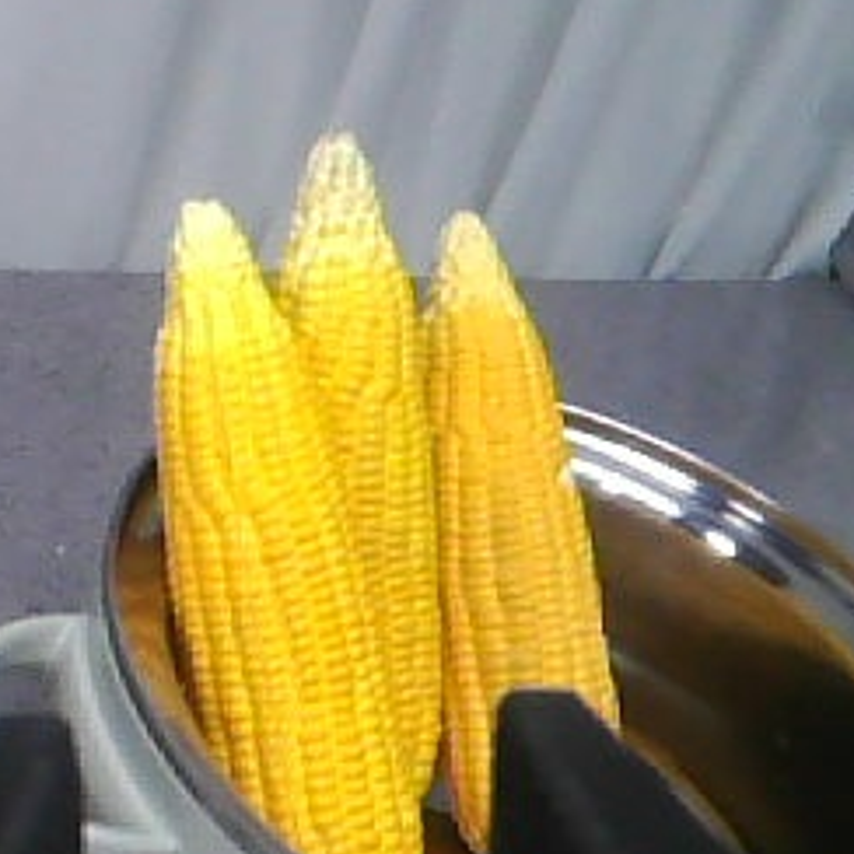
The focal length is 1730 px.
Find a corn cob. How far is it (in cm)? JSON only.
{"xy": [516, 565], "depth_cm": 46.6}
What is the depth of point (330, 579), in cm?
41.2
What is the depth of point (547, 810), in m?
0.116
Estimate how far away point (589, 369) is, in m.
0.873
